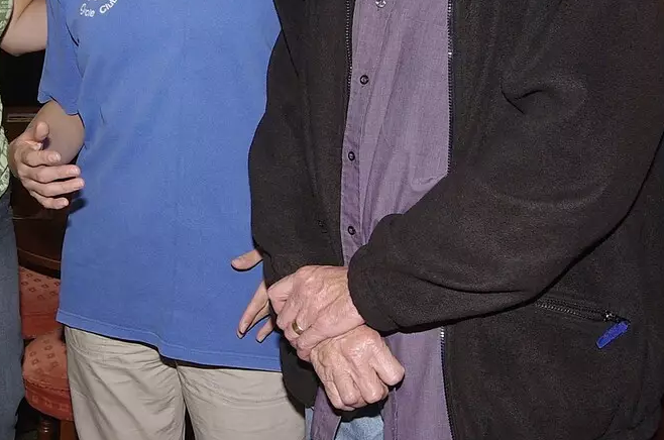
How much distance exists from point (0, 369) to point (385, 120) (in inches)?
37.0

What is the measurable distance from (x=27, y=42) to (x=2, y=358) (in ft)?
1.85

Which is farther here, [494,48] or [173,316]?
[173,316]

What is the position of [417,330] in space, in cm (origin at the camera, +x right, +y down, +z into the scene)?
(10, 13, 144)

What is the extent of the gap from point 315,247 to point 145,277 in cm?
37

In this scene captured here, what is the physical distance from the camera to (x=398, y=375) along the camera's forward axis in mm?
1377

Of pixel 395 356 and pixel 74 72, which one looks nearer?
pixel 395 356

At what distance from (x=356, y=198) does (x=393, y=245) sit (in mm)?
173

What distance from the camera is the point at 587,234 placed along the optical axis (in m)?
1.30

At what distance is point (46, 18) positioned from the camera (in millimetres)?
1880

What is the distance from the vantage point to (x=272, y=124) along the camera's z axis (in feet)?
5.20

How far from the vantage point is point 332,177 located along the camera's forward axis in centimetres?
150

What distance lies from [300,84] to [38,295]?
1.18 m

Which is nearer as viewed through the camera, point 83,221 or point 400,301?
point 400,301

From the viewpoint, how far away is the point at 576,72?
49.4 inches

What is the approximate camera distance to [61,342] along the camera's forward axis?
229cm

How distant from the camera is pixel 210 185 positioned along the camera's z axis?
5.66 feet

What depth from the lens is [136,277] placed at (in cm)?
177

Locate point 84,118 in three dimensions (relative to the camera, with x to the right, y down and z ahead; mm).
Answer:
(-400, -163, 1798)

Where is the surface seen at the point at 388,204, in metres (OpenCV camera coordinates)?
(0.07, -0.02, 1.42)

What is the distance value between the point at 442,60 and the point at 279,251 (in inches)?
13.8
